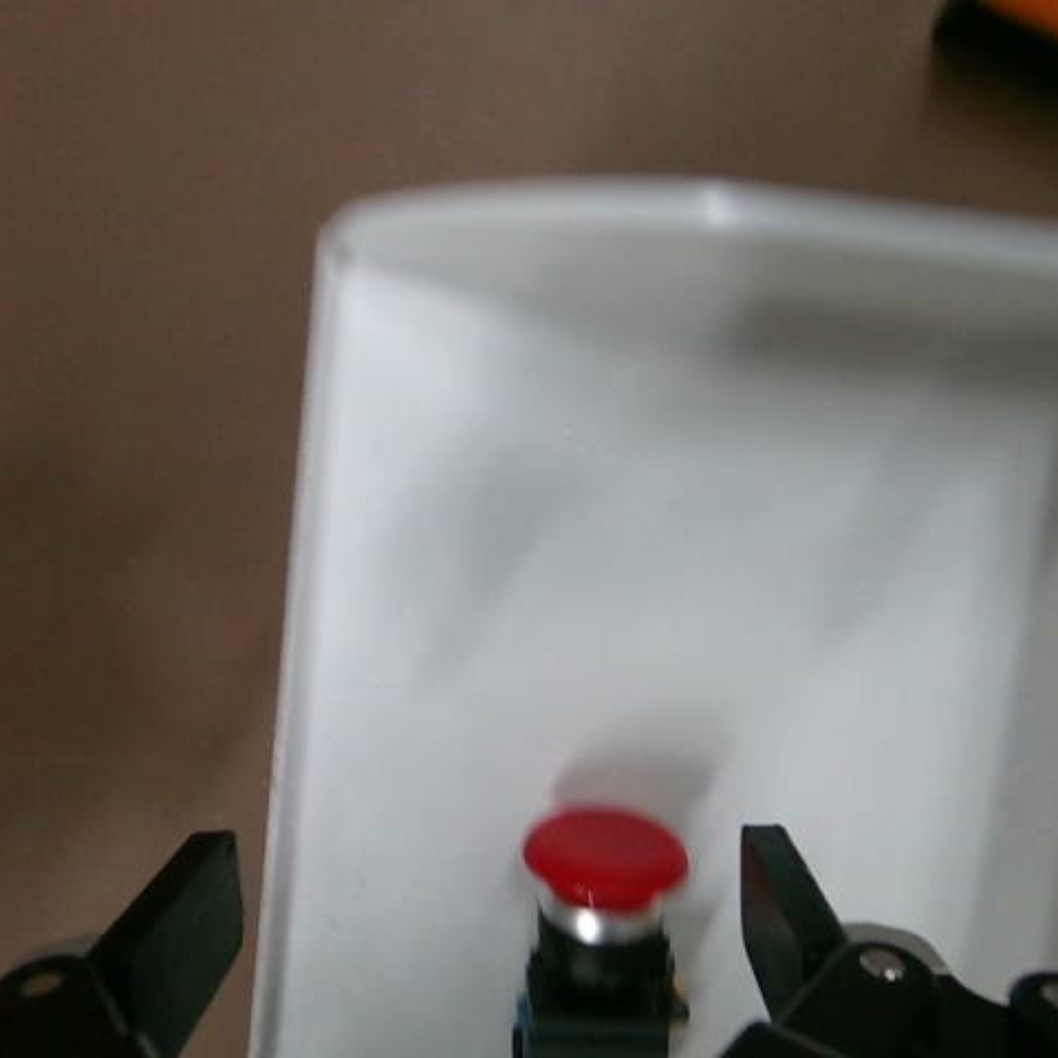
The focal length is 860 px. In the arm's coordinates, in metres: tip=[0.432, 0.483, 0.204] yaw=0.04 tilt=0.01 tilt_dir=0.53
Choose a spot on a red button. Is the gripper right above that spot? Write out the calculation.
Red button: pixel (605, 882)
Going straight down, the gripper lands at: (504, 698)
Error right in the picture ≈ 0.028 m
Error up in the picture ≈ -0.047 m
Picture right, in the arm's axes = (cos(yaw), sin(yaw)) = (cos(0.04), sin(0.04)) = (0.999, 0.040)
Picture up, in the arm's axes = (-sin(yaw), cos(yaw)) = (-0.040, 0.999)
Move = error right * picture right + error up * picture up = 0.028 * (0.999, 0.040) + (-0.047) * (-0.040, 0.999) = (0.030, -0.046) m
New position = tip + move = (0.432, 0.483) + (0.030, -0.046) = (0.462, 0.437) m
Distance to move = sqrt(0.030^2 + (-0.046)^2) = 0.055 m
Lined up (within 0.02 m)? 0.055 >= 0.02, so no
